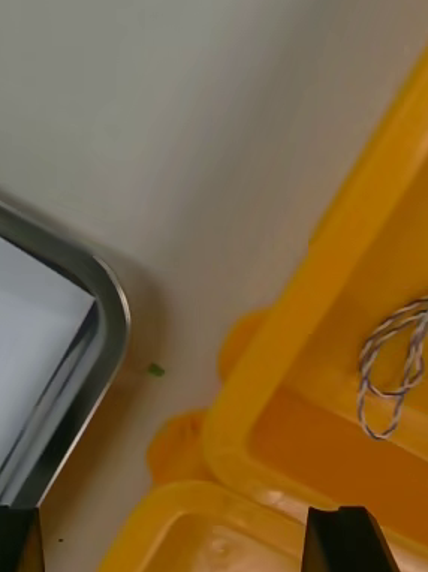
Query: From the camera's point of view, how much farther is pixel x=259, y=204 than pixel x=277, y=315 (inches)? Round it.
Result: 2 inches
Query: Which is further off, pixel x=370, y=213 or pixel x=205, y=59?
Result: pixel x=205, y=59
Query: Out of pixel x=337, y=225 and pixel x=120, y=228, which is closer in?
Result: pixel x=337, y=225
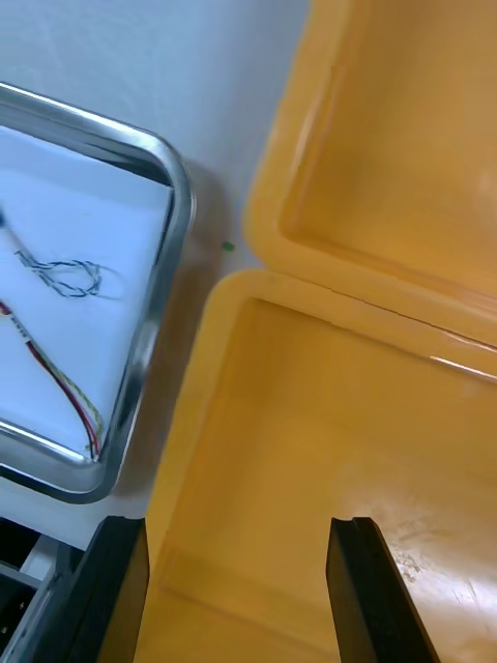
Query: Which is further off, pixel x=373, y=125 or pixel x=247, y=428?
Result: pixel x=247, y=428
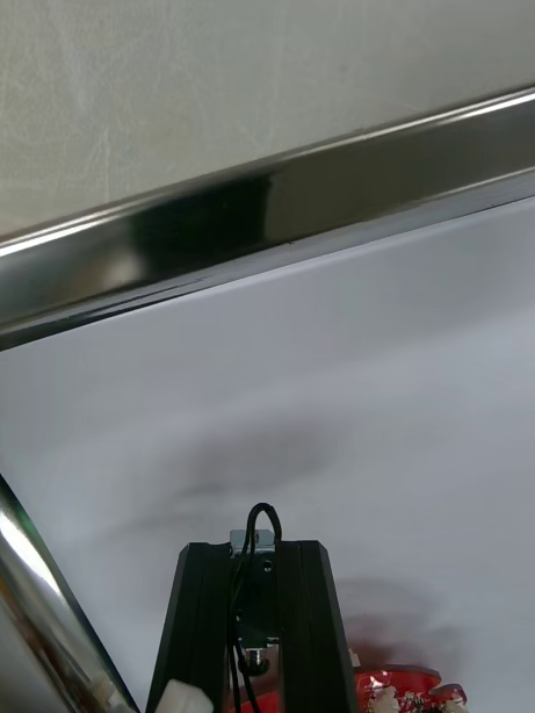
Query: Which is further off, pixel x=376, y=272 or pixel x=503, y=512?
Result: pixel x=503, y=512
